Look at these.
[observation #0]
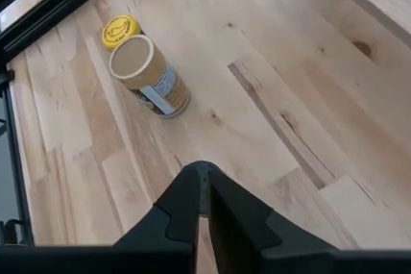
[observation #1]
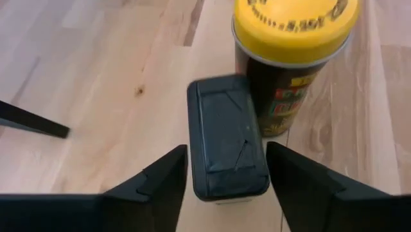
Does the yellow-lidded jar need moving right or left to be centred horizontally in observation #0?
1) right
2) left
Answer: 1)
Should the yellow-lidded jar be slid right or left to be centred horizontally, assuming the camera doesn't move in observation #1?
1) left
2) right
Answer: 1)
